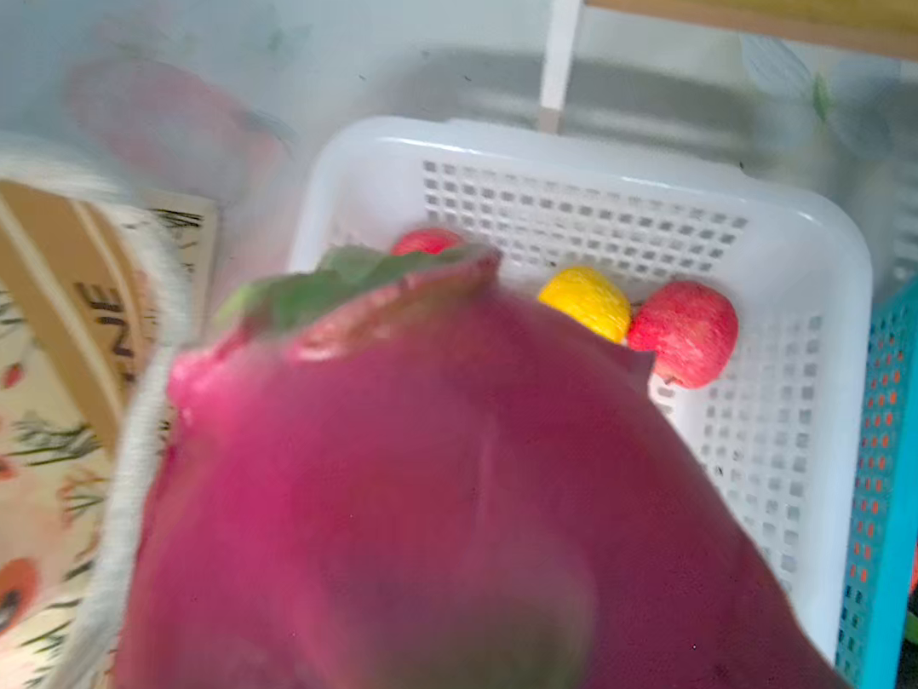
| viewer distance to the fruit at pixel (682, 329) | 309 mm |
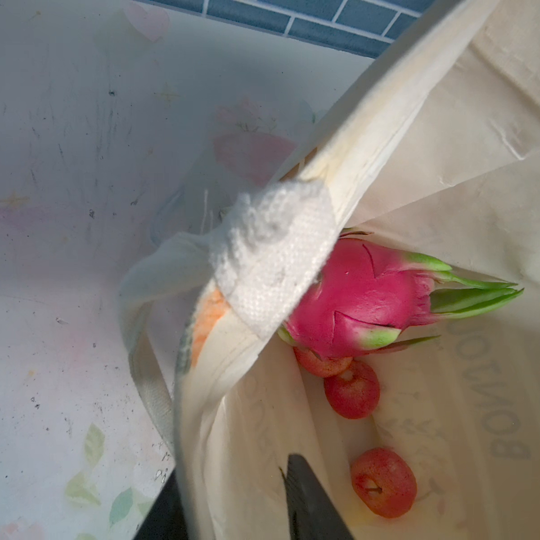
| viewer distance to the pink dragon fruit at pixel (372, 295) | 182 mm |
